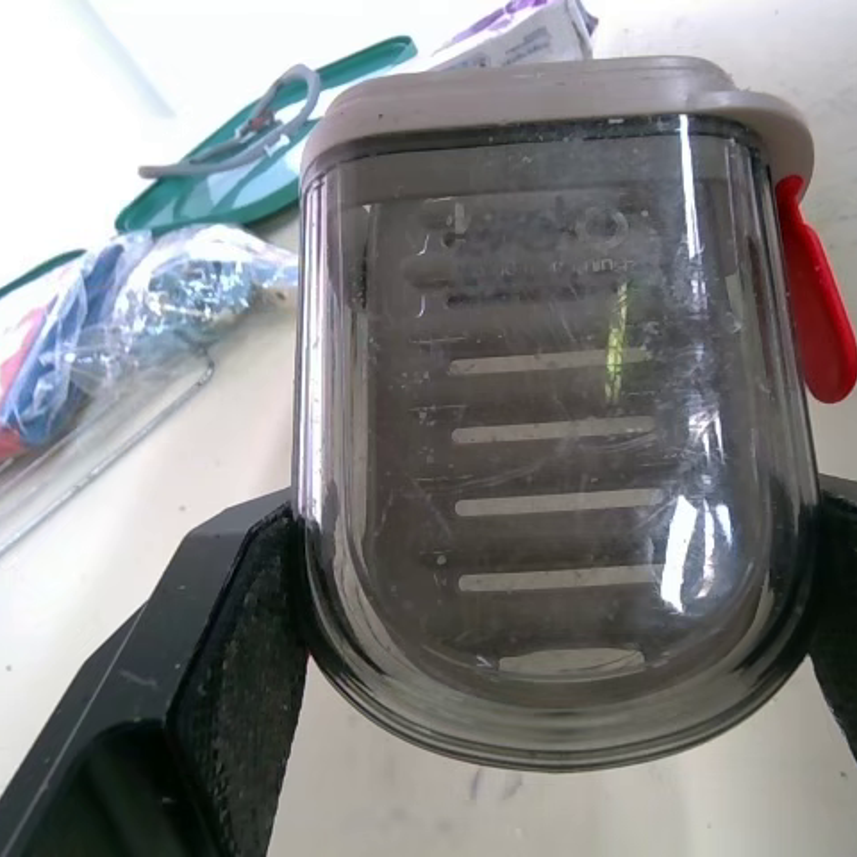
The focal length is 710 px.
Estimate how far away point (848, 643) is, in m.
0.081
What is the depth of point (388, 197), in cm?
9.3
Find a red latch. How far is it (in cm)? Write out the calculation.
Location: (827, 343)
Endpoints: (788, 177), (840, 400)
Apparent span = √((840 − 788)² + (400 − 177)²) = 229 px
True span ≈ 3.3 cm
Distance = focal length × true span ÷ apparent span = 710 × 3.3 ÷ 229 = 10.2 cm
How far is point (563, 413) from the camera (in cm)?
8.6
